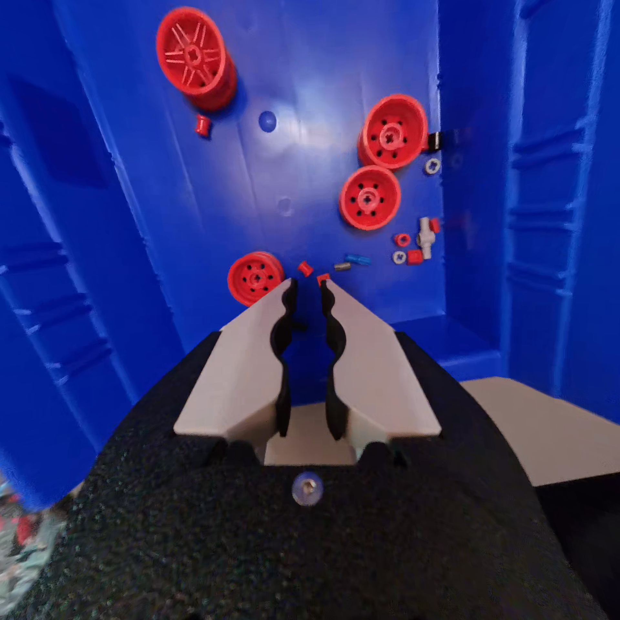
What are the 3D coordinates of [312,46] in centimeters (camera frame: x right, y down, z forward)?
(0.1, -13.4, 13.2)

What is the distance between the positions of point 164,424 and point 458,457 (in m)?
0.07

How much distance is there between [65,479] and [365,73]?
0.760ft

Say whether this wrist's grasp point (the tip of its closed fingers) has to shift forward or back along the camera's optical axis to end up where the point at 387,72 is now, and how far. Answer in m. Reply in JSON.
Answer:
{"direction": "back", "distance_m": 0.018}

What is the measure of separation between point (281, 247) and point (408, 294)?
0.09m

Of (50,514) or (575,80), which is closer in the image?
(575,80)

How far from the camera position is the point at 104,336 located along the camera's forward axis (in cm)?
13.0

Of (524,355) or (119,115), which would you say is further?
(119,115)

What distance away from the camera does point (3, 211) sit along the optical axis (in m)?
0.10

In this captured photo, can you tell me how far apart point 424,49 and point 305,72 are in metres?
0.06

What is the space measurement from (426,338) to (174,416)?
0.14m

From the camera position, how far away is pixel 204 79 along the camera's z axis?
0.406ft

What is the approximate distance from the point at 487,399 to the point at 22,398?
0.27 m

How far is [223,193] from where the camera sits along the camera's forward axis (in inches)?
6.09

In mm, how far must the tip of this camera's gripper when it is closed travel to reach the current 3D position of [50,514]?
319

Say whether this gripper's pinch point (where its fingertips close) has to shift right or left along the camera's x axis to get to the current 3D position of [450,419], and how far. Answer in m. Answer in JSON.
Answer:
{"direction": "right", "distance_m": 0.036}

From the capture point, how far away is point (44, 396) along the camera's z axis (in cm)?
10.2

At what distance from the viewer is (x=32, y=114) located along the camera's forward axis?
0.367ft

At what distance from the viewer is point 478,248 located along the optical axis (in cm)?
13.1

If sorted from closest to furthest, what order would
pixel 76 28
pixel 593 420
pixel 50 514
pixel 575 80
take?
1. pixel 575 80
2. pixel 76 28
3. pixel 593 420
4. pixel 50 514

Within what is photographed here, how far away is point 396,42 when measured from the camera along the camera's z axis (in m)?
0.13

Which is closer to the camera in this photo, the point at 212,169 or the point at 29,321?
the point at 29,321

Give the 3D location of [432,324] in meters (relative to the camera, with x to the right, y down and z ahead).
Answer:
(0.079, 0.009, 0.168)

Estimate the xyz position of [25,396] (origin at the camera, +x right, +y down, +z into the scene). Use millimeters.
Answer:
(-105, 32, 96)

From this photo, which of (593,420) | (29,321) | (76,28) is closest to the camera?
(29,321)

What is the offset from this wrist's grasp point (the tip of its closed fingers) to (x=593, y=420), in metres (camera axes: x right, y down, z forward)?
(0.224, 0.101, 0.053)

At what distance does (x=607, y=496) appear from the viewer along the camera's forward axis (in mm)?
259
